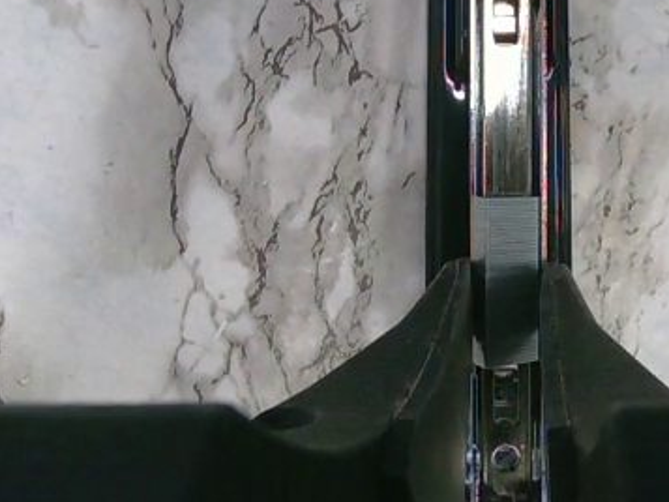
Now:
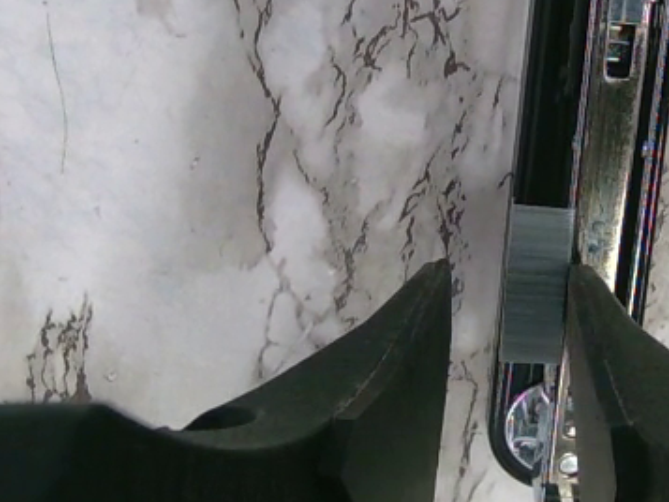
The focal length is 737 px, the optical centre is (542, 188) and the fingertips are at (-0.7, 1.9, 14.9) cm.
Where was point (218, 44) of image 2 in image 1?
[130, 54]
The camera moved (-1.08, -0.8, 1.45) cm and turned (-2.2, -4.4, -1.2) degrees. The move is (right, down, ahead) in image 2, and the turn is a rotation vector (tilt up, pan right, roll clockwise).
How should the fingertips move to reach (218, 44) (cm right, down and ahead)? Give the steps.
Match in image 1: (130, 54)
Lens distortion: small
Corrected for the turn = (130, 54) rotated by (2.2, 4.4, 1.2) degrees = (202, 23)
Disparity in y = 23 - 44 = -21 px
Pixels from centre = 23 - 188 = -165 px
Depth = (focal length * move down - pixels from centre * move ahead) / disparity = (737 * (-0.8) - (-165) * 1.45) / (-21) = (-589.6 - (-239.25)) / (-21) = -350.35 / (-21) = 16.7 cm
Right of the camera = (x - centre x) * depth / focal length = (218 - 542) * 16.7 / 737 = -7.3 cm
Down from the camera = (y - centre y) * depth / focal length = (44 - 188) * 16.7 / 737 = -3.3 cm
Offset = (right, down, depth) - fingertips = (-7.3, -3.3, 16.7) - (-0.7, 1.9, 14.9) = (-6.6, -5.2, 1.8) cm
Between the fingers? no
